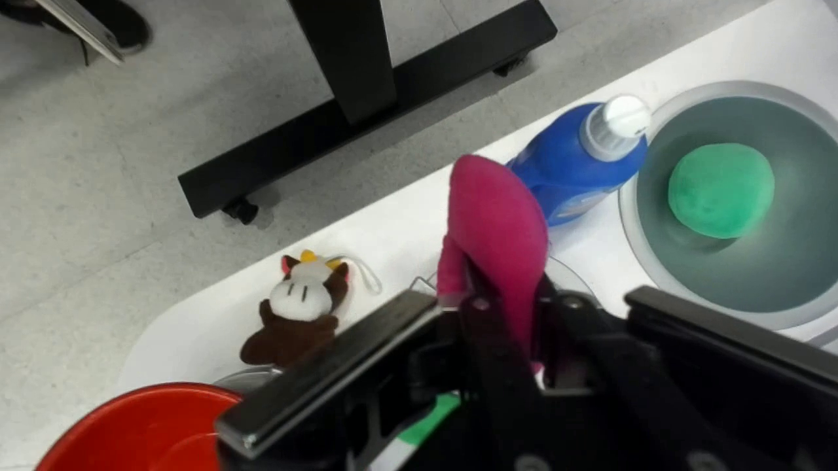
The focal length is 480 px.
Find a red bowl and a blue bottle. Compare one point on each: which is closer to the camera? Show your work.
Red bowl: pixel (152, 443), depth ≈ 27.3 cm
Blue bottle: pixel (580, 159), depth ≈ 21.9 cm
Depths: 21.9 < 27.3
Closer to the camera: blue bottle
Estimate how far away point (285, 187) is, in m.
0.797
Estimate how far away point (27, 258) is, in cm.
80.2
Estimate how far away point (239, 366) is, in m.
0.318
